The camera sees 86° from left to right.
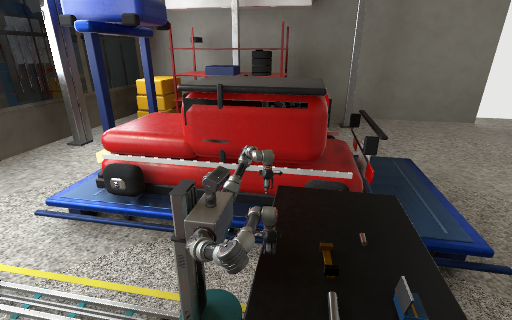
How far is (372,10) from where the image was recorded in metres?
7.700

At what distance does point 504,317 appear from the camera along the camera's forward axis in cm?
220.5

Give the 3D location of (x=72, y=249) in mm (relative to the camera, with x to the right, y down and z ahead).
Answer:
(-1942, 947, 2932)

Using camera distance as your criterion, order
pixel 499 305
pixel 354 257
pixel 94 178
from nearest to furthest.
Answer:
pixel 354 257 → pixel 499 305 → pixel 94 178

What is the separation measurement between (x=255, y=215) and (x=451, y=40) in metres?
9.002

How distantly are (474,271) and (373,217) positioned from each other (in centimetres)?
156.6

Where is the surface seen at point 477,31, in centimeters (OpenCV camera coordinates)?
(594.3, -344.7, 743.0)

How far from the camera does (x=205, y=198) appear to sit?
5.209ft

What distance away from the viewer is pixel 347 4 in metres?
7.759

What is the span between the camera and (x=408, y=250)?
5.477 ft

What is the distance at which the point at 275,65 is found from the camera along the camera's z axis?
869.8 centimetres

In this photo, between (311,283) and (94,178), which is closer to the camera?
(311,283)

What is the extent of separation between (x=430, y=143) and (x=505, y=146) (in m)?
1.584

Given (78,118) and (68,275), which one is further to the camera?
(78,118)

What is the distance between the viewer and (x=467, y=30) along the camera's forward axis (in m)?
7.463

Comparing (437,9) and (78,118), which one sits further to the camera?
(437,9)

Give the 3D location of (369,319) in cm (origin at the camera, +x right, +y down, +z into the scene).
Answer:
(50.7, 71.3, 123.8)

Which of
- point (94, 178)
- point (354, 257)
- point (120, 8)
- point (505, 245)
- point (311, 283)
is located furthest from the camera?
point (120, 8)

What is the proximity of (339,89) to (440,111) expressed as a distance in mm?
3040

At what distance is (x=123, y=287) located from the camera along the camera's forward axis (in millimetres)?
2458

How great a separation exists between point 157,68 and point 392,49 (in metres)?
7.428

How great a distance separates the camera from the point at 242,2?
7.646m

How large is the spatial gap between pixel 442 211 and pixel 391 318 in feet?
7.575
